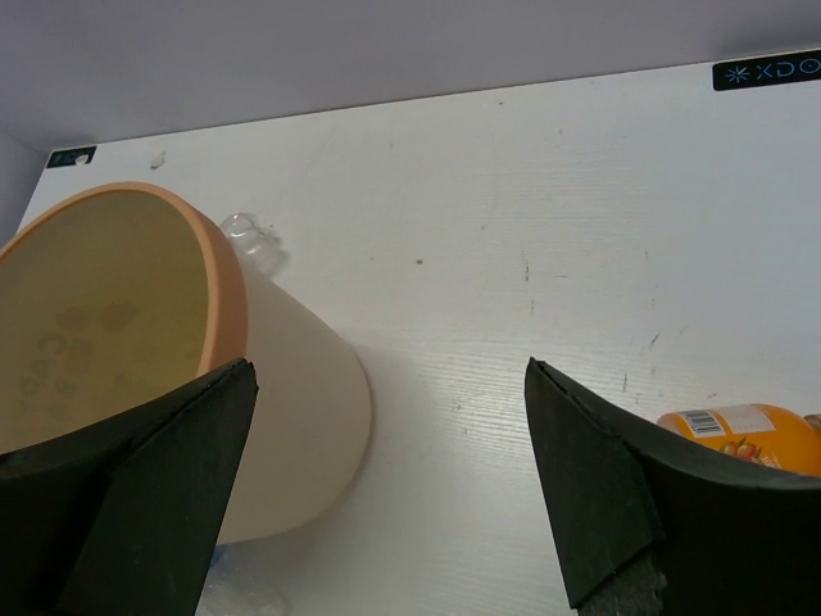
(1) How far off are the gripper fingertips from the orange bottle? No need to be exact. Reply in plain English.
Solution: The orange bottle is 29 cm away.
